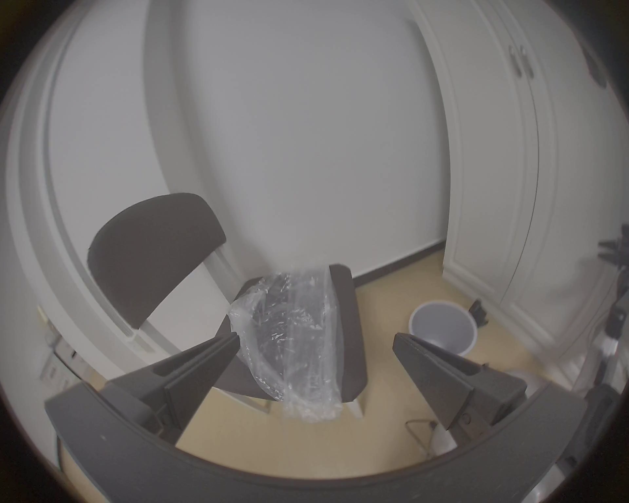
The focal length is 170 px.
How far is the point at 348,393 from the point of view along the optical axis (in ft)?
0.75

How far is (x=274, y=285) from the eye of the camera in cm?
45.6

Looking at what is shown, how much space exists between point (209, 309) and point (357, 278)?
0.80 m

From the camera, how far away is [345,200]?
2.577ft

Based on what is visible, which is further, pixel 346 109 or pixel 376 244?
pixel 376 244

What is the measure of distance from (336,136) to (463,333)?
0.92 m

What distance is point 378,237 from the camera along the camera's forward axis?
919 millimetres

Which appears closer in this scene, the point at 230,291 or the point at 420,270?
the point at 230,291

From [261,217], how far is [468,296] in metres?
1.15

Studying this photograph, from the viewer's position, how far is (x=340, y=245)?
0.89m

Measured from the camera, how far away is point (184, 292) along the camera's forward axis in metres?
0.49

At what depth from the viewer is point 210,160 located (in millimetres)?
579

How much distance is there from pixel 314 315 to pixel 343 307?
8.0 centimetres

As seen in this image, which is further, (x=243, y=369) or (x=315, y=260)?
(x=315, y=260)

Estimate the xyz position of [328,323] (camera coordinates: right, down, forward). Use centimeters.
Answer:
(2.8, 14.6, 33.3)

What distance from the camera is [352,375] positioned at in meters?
0.25

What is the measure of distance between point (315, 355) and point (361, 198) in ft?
2.38

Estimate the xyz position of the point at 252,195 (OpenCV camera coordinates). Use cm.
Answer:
(-26.5, -24.1, 68.5)

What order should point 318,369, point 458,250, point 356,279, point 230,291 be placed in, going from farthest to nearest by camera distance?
point 356,279 → point 458,250 → point 230,291 → point 318,369

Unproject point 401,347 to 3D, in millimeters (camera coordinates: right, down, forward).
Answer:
(50, 55, 83)

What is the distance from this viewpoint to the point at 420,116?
2.148ft

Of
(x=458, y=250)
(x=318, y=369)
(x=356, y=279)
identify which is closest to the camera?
(x=318, y=369)

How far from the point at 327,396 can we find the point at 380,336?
61.2 cm
